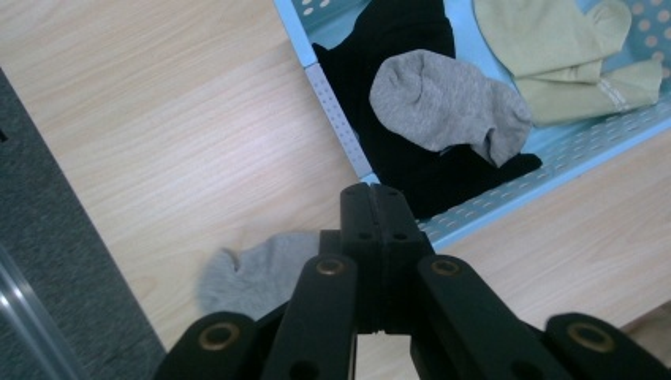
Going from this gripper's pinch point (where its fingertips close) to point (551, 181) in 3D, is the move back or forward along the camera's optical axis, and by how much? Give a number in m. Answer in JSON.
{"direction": "forward", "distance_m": 0.118}

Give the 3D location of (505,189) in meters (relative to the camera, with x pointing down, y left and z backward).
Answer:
(-0.001, -0.126, -0.255)

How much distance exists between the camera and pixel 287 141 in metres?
0.300

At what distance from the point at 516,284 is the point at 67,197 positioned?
1095mm

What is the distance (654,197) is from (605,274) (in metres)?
0.087

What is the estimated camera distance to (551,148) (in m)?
0.297

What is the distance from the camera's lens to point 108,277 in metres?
0.948

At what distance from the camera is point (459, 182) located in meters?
0.289

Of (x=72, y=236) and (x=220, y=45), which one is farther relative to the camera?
(x=72, y=236)

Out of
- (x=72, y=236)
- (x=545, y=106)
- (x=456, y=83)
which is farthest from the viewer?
(x=72, y=236)

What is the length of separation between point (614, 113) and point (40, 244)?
1.251m

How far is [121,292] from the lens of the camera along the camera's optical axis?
37.46 inches

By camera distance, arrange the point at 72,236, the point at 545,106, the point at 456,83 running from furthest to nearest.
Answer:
the point at 72,236 → the point at 545,106 → the point at 456,83

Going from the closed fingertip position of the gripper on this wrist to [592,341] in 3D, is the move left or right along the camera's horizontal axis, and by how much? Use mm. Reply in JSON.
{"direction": "right", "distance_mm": 31}

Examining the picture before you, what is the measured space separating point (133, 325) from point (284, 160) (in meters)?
0.932

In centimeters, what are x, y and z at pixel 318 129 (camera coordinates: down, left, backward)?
(-5.4, 1.5, -30.1)

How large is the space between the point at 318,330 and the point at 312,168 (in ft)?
0.825

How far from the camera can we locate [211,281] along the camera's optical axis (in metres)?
0.297

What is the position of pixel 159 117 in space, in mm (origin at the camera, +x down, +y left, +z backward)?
(-62, 151, -292)

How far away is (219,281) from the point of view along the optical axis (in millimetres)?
297

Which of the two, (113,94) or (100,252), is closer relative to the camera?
(113,94)

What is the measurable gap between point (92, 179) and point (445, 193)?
299 millimetres

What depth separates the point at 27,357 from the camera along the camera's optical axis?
95.2 cm

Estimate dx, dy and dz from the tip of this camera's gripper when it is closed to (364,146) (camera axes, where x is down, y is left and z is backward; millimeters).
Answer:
(-43, -14, -168)

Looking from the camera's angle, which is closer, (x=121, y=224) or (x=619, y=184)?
(x=121, y=224)

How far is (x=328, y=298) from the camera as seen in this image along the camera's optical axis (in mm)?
63

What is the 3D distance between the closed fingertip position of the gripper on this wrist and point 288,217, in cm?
19.7
